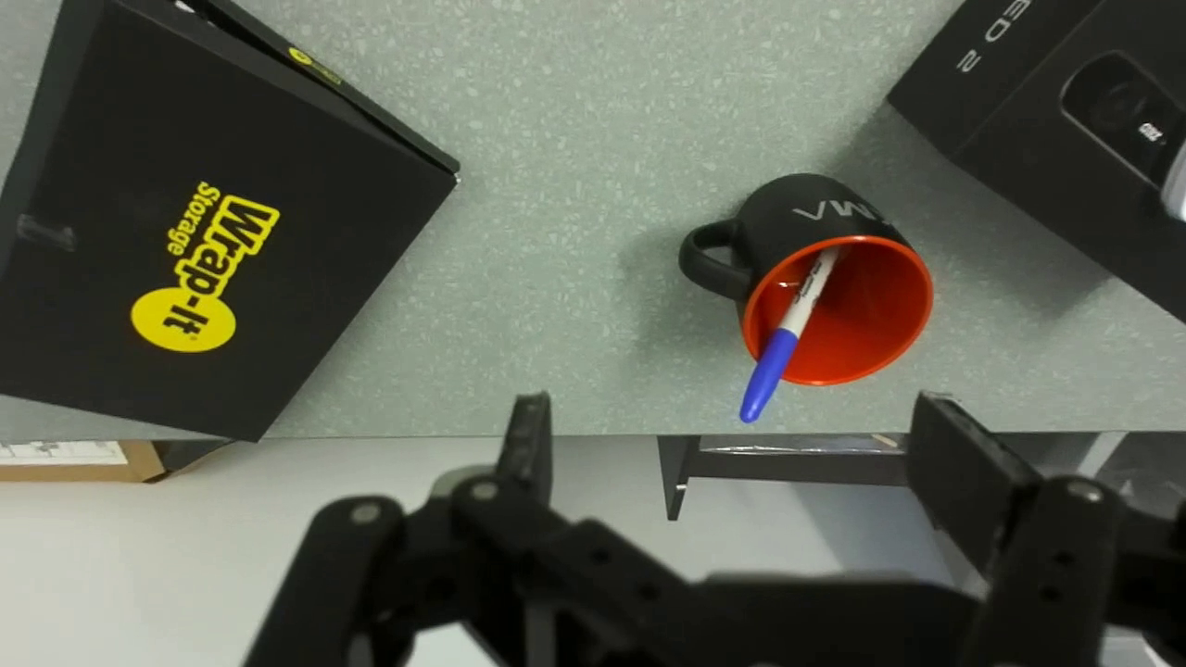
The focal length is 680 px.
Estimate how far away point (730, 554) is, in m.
0.86
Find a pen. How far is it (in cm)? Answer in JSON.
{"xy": [784, 339], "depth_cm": 33.2}
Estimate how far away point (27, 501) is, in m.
0.73
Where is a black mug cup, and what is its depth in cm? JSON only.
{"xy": [804, 216], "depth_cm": 31.9}
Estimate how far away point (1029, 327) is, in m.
0.43
